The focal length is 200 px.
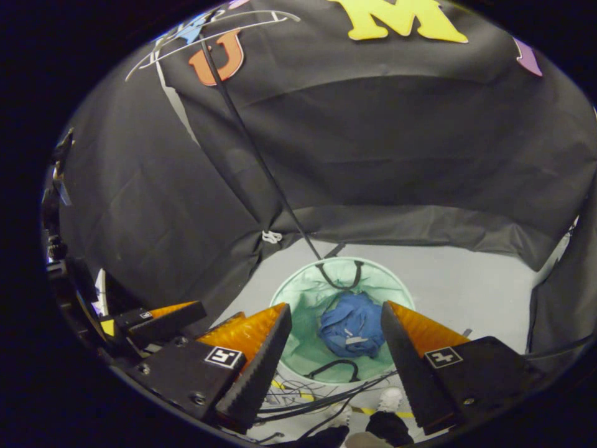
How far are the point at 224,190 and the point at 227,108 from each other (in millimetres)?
440

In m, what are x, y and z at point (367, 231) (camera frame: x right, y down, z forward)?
(0.330, 0.039, 0.918)

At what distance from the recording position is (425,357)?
57 millimetres

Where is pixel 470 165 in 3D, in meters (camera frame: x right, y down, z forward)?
(0.556, -0.232, 0.452)

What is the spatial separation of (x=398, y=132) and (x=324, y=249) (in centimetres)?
77.7

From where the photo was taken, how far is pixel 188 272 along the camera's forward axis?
1.042 meters

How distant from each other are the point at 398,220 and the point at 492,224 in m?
0.472

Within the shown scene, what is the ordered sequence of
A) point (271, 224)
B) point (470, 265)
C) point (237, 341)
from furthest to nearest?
point (271, 224) → point (470, 265) → point (237, 341)

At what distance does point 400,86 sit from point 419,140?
20.3 cm

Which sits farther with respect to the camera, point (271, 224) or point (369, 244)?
point (271, 224)

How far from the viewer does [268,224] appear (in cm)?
110.5

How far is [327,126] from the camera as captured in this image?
53.4 cm

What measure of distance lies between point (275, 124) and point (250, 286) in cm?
101.8

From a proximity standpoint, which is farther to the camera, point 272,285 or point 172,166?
point 272,285

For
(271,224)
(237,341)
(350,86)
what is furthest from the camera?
(271,224)

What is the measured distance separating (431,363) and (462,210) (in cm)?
90.4

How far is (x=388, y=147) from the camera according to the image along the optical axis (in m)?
0.536

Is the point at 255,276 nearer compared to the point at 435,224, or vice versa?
the point at 435,224

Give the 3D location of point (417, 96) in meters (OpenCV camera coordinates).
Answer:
(0.288, -0.391, 0.353)

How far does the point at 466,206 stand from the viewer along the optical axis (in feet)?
2.007

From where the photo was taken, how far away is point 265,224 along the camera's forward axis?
3.618 ft

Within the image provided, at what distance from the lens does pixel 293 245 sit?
3.935 feet

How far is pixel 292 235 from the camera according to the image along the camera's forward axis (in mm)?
1191
